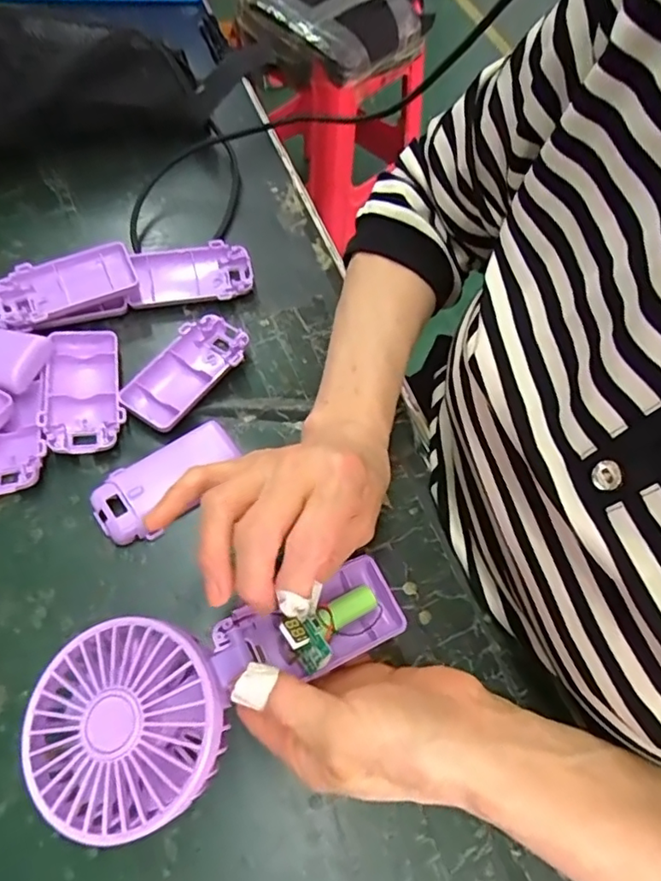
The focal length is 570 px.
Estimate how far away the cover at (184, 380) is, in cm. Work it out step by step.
Opposite edges: (137, 417), (231, 325)
Physical size: about 9.1 cm
Size in pixels = sqrt((231 - 137)^2 + (417 - 325)^2) = 132 px
Distance = focal length * physical size / size in pixels = 570 * 9.1 / 132 = 39.3 cm
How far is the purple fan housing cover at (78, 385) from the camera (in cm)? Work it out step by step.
Opposite edges: (83, 331), (83, 454)
Physical size: about 8.3 cm
Size in pixels = 454 - 331 = 123 px
Distance = focal length * physical size / size in pixels = 570 * 8.3 / 123 = 38.5 cm
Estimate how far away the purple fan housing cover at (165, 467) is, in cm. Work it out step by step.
Opposite edges: (106, 536), (219, 424)
Physical size: about 10.0 cm
Size in pixels = sqrt((219 - 106)^2 + (536 - 424)^2) = 159 px
Distance = focal length * physical size / size in pixels = 570 * 10.0 / 159 = 35.8 cm
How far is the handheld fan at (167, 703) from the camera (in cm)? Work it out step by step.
Opposite edges: (45, 821), (368, 555)
Physical size: about 18.8 cm
Size in pixels = sqrt((368 - 45)^2 + (821 - 555)^2) = 418 px
Distance = focal length * physical size / size in pixels = 570 * 18.8 / 418 = 25.6 cm
